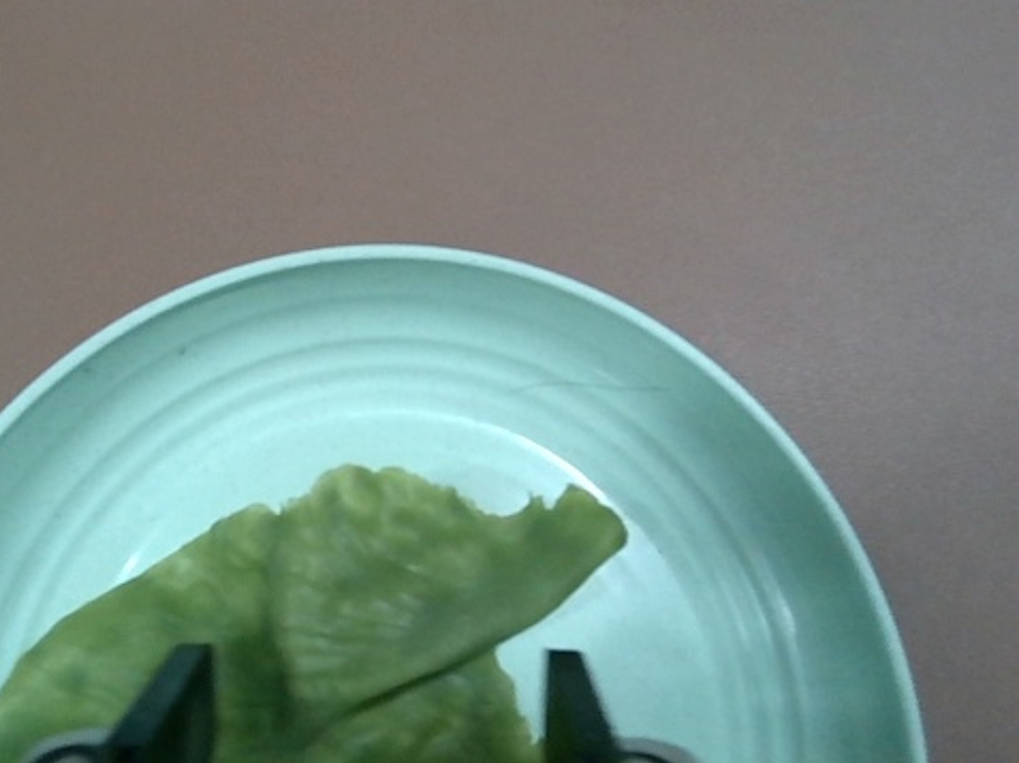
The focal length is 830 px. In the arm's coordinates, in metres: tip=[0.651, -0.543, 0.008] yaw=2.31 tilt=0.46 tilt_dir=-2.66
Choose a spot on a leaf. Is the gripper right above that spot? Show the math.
Leaf: at (383, 603)
Going straight down, the gripper lands at: (377, 709)
Gap right in the picture ≈ 0.000 m
Gap up in the picture ≈ 0.020 m
Picture right, in the arm's axes = (cos(yaw), sin(yaw)) = (cos(2.31), sin(2.31)) = (-0.674, 0.739)
Picture up, in the arm's axes = (-sin(yaw), cos(yaw)) = (-0.739, -0.674)
Move = gap right * picture right + gap up * picture up = 0.000 * (-0.674, 0.739) + 0.020 * (-0.739, -0.674) = (-0.015, -0.013) m
New position = tip + move = (0.651, -0.543) + (-0.015, -0.013) = (0.636, -0.556) m
Distance to move = sqrt((-0.015)^2 + (-0.013)^2) = 0.01985 m
Lined up (within 0.02 m)? 0.01985 < 0.02, so yes
